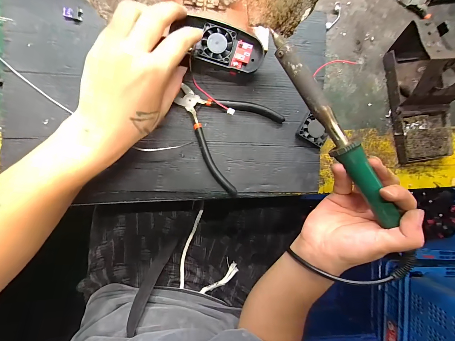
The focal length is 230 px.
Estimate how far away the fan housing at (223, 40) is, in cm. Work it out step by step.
Edge pixels: (169, 27), (263, 60)
Real size across the view ≈ 12.3 cm
Size in the image = sqrt((263 - 169)^2 + (60 - 27)^2) = 100 px
Distance from the camera = focal length * real size / size in the image = 230 * 12.3 / 100 = 28.3 cm
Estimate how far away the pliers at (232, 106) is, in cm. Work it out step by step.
Edge pixels: (183, 84), (235, 196)
Real size across the view ≈ 16.5 cm
Size in the image = sqrt((235 - 183)^2 + (196 - 84)^2) = 123 px
Distance from the camera = focal length * real size / size in the image = 230 * 16.5 / 123 = 30.9 cm
